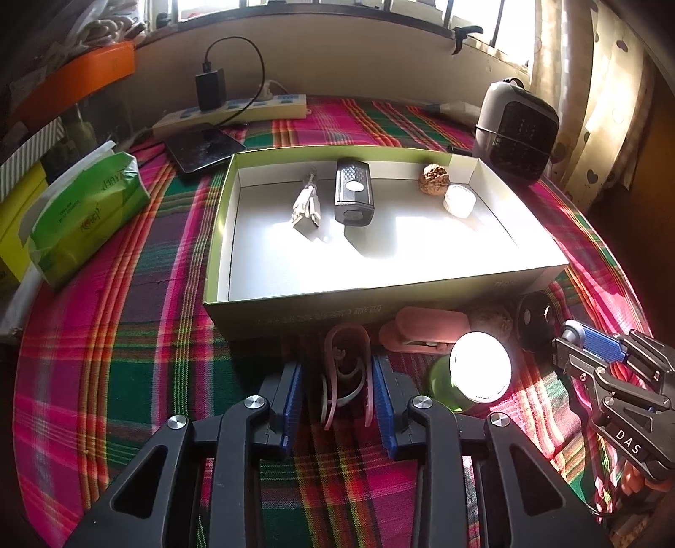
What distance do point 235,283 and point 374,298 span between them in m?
0.084

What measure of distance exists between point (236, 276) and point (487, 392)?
14.9 cm

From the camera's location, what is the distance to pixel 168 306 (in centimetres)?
13.7

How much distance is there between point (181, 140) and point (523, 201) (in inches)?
17.90

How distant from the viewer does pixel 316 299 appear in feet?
0.356

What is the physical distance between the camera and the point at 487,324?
4.86 inches

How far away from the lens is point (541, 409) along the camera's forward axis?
0.113m

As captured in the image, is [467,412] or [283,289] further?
[283,289]

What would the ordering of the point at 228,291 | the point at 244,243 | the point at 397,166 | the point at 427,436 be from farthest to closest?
the point at 397,166 > the point at 244,243 > the point at 228,291 > the point at 427,436

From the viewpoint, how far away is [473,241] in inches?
7.51

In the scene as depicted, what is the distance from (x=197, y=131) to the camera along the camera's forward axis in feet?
0.910

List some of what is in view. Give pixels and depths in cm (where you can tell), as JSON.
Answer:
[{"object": "plaid tablecloth", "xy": [127, 337], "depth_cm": 12.1}, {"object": "pink case", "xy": [426, 329], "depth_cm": 11.7}, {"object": "power strip", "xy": [281, 108], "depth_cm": 31.0}, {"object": "pink hair clip", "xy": [344, 371], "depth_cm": 12.3}, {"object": "green tissue pack", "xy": [85, 215]}, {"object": "coiled white cable", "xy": [306, 205]}]

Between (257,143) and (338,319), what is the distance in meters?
0.251

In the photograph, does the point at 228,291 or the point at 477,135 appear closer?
the point at 228,291

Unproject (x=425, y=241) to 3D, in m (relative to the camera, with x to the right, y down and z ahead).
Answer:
(0.066, -0.034, 0.184)

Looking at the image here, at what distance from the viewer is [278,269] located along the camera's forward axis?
6.18 inches

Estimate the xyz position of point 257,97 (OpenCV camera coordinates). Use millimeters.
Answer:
(-116, -275, 291)

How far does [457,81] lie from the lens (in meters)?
0.410
